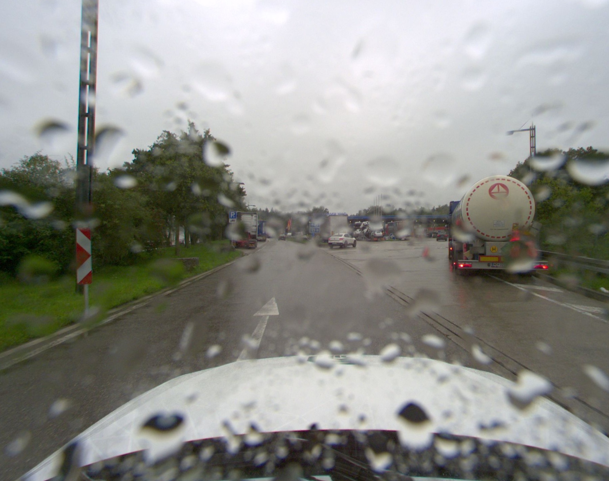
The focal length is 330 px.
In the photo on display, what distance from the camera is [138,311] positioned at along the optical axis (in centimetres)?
644

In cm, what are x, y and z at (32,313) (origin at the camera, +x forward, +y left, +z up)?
(673, 516, -136)

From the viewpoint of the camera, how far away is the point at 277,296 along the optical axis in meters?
8.32

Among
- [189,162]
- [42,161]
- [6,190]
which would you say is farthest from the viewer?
[189,162]

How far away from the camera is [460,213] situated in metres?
9.98

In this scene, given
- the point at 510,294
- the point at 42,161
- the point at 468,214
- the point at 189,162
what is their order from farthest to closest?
the point at 189,162, the point at 42,161, the point at 468,214, the point at 510,294

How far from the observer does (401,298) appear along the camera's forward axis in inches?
292

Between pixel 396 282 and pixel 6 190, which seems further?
pixel 6 190

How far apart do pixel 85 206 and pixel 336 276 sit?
9.61 meters

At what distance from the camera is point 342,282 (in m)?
10.3

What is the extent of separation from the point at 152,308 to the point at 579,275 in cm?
1106

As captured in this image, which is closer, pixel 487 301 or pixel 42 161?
pixel 487 301

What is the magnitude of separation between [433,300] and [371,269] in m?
6.52

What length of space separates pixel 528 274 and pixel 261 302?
298 inches

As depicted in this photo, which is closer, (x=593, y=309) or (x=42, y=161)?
(x=593, y=309)

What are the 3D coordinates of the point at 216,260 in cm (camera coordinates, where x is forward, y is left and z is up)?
(1845, 476, -109)

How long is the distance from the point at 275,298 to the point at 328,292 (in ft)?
4.57

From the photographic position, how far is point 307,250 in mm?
47852

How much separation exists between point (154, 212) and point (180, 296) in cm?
976

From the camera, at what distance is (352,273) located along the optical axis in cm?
1262

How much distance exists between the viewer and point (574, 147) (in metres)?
40.9

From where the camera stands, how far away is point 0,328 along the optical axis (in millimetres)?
5528

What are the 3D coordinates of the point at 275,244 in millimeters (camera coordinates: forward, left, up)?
(63527, 5236, -778)
